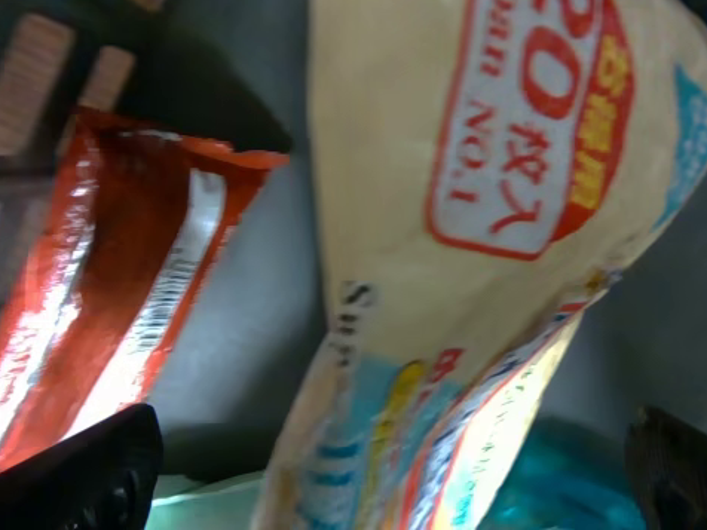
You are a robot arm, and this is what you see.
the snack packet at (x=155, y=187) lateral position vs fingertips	5 cm to the left.
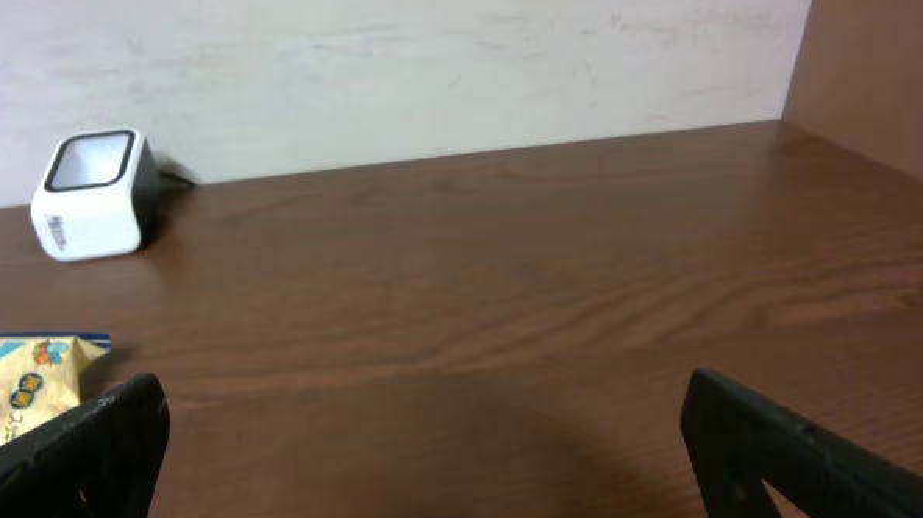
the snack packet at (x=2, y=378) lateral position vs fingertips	23 cm to the left.
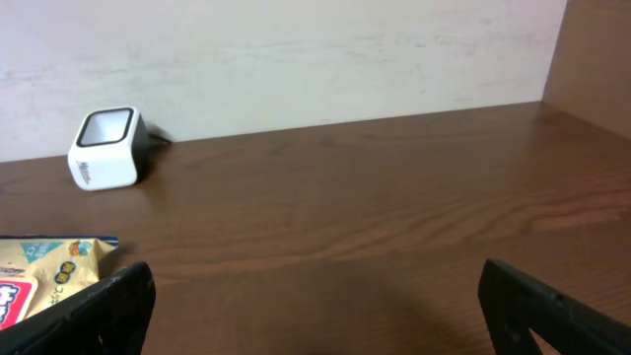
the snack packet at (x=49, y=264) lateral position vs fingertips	24 cm to the left.
